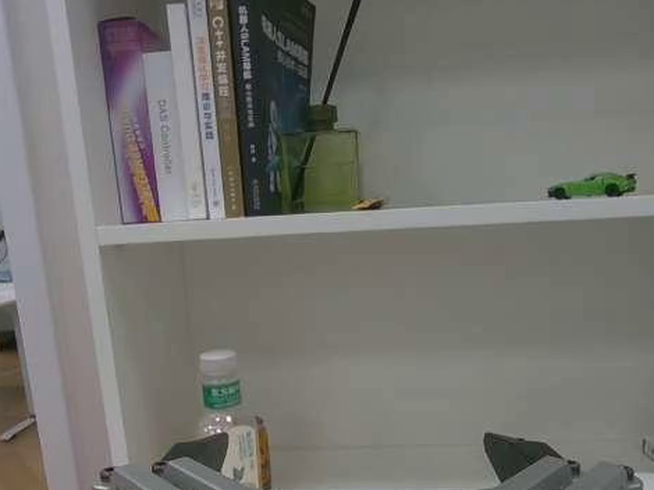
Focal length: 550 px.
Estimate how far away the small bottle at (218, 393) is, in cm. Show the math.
Physical span ~ 3.9 cm
Endpoints: (202, 393), (240, 393)
Span in the image = 240 - 202 = 38 px
Depth = focal length * physical span / span in the image = 550 * 3.9 / 38 = 56.4 cm
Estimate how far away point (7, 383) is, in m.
3.88
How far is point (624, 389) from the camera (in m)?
0.77
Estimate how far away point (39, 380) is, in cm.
82.4
